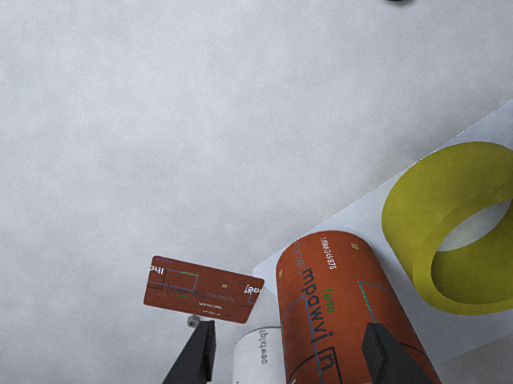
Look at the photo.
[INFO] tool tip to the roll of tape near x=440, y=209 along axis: 6.2 cm
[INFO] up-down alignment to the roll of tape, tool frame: 1.6 cm up
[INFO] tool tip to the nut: 16.6 cm
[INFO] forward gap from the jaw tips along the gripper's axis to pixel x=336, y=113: 10.2 cm
